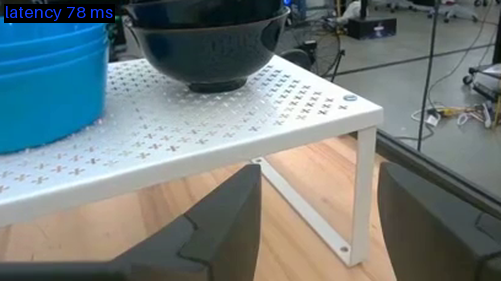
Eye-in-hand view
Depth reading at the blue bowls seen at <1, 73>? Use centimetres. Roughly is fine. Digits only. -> 22
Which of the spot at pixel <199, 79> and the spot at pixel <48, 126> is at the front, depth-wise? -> spot at pixel <48, 126>
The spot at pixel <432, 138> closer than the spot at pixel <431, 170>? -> no
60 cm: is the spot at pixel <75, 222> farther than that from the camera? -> no
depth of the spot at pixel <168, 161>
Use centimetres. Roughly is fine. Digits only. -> 21
